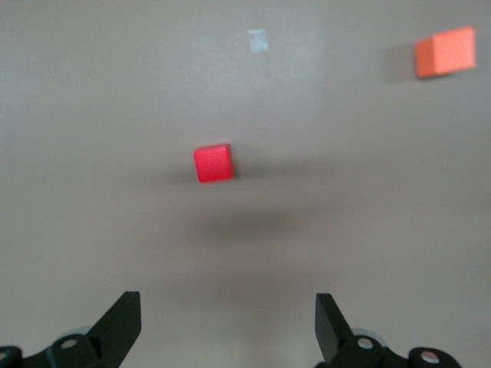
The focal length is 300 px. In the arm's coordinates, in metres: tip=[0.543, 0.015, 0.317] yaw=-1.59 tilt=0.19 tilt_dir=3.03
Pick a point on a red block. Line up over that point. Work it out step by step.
Red block: pixel (212, 160)
Spot straight below the gripper: (245, 169)
Gap right in the picture ≈ -0.046 m
Gap up in the picture ≈ 0.024 m
Picture right, in the arm's axes = (cos(yaw), sin(yaw)) = (cos(-1.59), sin(-1.59)) = (-0.019, -1.000)
Picture up, in the arm's axes = (-sin(yaw), cos(yaw)) = (1.000, -0.019)
Move = gap right × picture right + gap up × picture up = -0.046 × (-0.019, -1.000) + 0.024 × (1.000, -0.019) = (0.025, 0.046) m
Goal = tip + move = (0.543, 0.015) + (0.025, 0.046) = (0.568, 0.061) m
Distance to move = √(0.025² + 0.046²) = 0.052 m
Lined up to begin with (within 0.02 m)? 0.052 ≥ 0.02, so no
